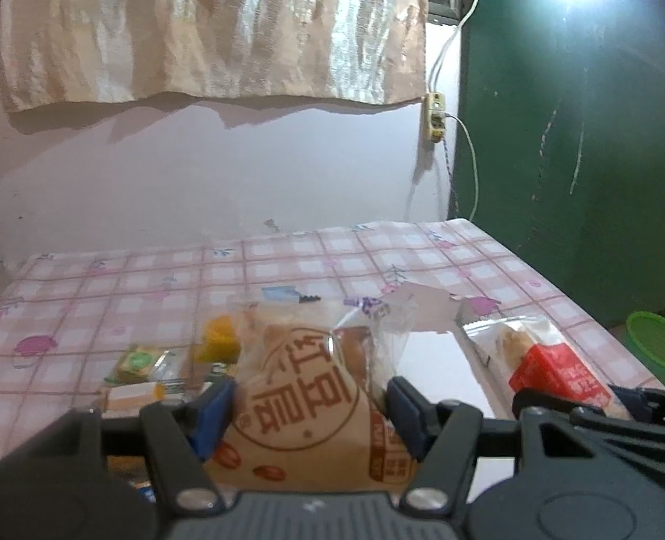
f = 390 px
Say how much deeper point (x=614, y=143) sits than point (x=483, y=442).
Approximately 0.556 m
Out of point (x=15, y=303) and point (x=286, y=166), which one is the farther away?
Point (x=286, y=166)
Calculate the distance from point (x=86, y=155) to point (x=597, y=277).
Approximately 1.376 m
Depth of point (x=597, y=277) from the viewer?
Approximately 0.826 m
